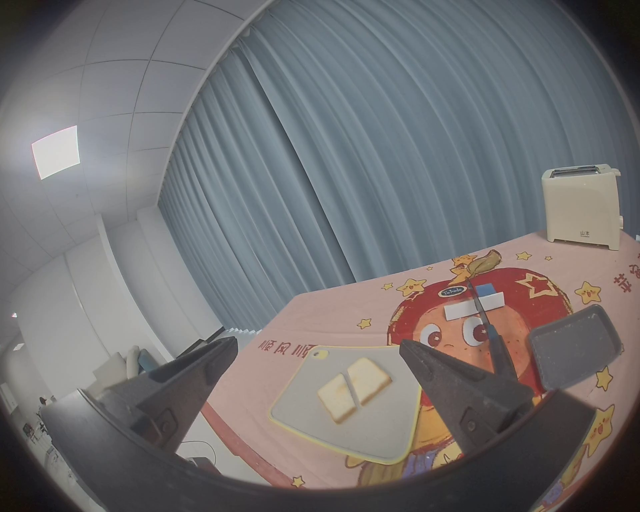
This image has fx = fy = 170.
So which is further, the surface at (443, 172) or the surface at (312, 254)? The surface at (312, 254)
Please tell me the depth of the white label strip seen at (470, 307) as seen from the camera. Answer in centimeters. Approx. 25 centimetres
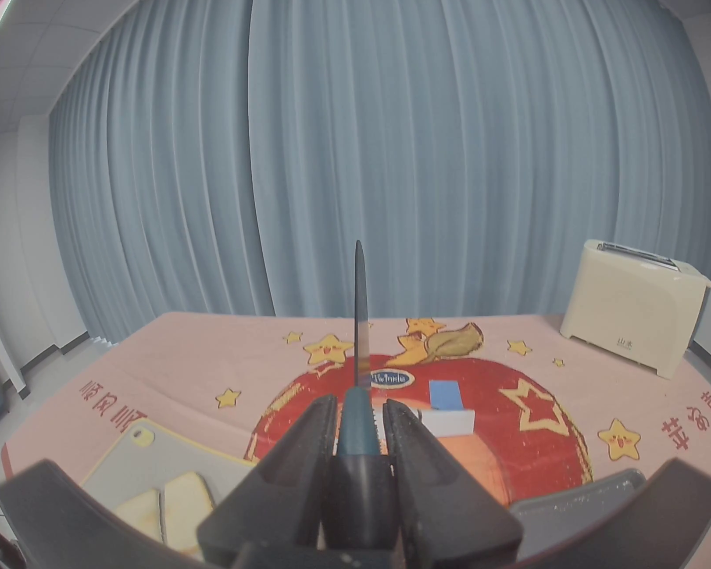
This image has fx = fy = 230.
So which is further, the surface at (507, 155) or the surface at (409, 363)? The surface at (507, 155)
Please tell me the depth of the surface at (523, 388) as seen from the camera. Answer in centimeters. Approx. 23 centimetres
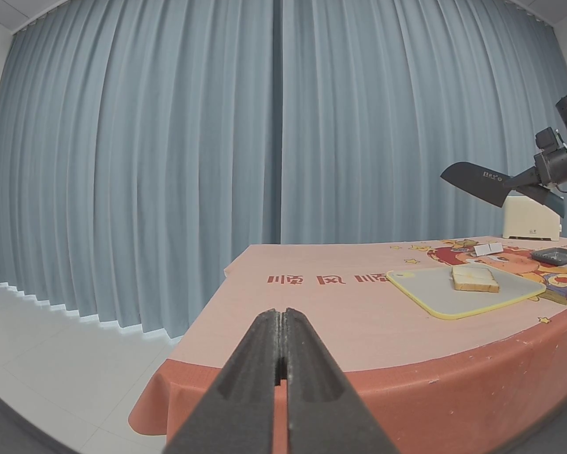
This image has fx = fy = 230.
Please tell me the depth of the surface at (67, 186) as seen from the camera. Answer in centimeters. Approx. 115 centimetres
